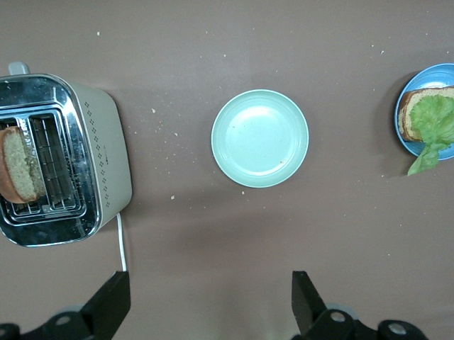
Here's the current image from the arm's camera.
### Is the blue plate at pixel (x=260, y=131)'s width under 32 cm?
Yes.

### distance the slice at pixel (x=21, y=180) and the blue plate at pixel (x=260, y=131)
The distance is about 41.1 cm.

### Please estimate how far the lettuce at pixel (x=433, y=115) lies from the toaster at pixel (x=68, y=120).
Somewhere around 65.1 cm.

